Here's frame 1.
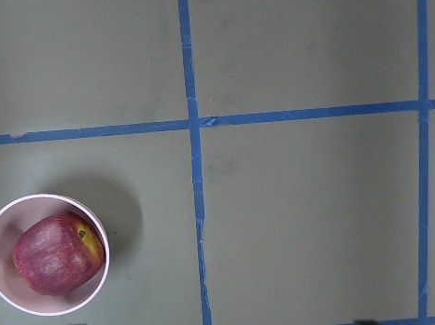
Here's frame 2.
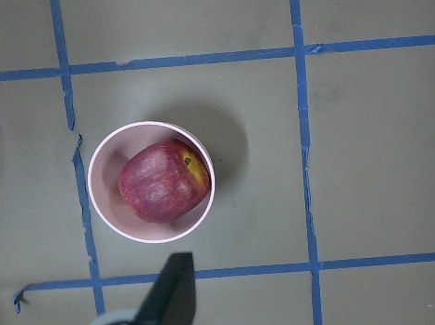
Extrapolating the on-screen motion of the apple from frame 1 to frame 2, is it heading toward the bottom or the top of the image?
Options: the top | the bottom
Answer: the top
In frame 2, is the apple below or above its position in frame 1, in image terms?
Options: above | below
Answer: above
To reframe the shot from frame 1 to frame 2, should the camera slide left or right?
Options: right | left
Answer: left
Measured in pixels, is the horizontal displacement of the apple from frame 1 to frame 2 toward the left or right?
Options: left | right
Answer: right
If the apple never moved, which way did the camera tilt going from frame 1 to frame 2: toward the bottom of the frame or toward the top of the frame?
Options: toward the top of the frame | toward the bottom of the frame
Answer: toward the bottom of the frame
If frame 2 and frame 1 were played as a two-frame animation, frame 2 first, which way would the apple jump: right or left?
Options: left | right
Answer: left
